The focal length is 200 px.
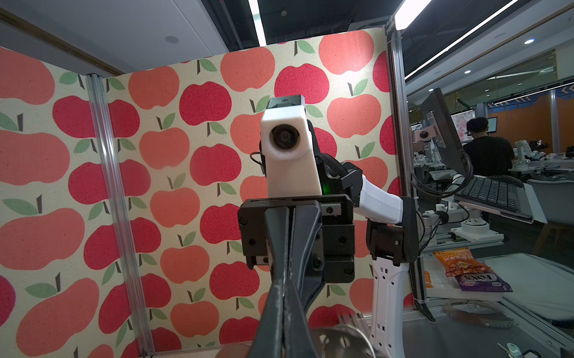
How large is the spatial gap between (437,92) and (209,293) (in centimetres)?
93.7

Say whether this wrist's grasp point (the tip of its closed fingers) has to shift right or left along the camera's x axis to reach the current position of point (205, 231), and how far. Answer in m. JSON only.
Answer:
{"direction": "left", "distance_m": 0.282}

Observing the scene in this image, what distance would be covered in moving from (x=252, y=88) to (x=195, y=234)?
1.738 feet

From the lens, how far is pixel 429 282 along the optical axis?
774 mm

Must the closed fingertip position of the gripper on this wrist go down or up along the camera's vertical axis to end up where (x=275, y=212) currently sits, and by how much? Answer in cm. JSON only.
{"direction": "up", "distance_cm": 2.3}

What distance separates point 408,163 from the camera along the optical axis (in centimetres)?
67.6

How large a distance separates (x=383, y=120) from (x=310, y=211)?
26.30 inches

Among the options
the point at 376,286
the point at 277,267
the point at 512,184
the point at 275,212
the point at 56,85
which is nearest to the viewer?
the point at 277,267

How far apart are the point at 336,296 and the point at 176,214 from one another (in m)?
0.650

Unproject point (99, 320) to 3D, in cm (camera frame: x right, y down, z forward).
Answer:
(-57.0, 42.2, 62.3)

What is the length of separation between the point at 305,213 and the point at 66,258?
2.531ft

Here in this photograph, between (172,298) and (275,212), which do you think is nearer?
(275,212)

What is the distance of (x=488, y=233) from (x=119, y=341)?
167.7 cm

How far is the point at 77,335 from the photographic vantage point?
0.561 meters

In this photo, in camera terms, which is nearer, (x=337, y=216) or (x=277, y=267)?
(x=277, y=267)

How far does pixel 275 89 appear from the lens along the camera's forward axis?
0.696m

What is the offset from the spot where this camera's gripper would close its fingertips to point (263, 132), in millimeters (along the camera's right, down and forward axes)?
(-13, -80, 53)

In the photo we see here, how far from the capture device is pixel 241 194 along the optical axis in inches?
28.40

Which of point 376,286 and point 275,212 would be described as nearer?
point 275,212

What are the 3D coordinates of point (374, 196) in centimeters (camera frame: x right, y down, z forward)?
(17.6, 3.8, 38.2)

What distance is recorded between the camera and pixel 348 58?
2.261 ft

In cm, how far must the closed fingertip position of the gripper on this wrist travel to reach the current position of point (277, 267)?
2.7

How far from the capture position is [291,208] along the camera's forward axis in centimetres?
16.9

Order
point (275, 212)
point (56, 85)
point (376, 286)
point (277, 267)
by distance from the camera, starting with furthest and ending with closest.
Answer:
point (56, 85) > point (376, 286) > point (275, 212) > point (277, 267)

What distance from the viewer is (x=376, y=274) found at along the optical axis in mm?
453

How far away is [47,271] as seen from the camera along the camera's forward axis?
51.8 cm

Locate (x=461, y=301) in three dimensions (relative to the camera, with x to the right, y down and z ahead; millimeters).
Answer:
(641, 422, 718)
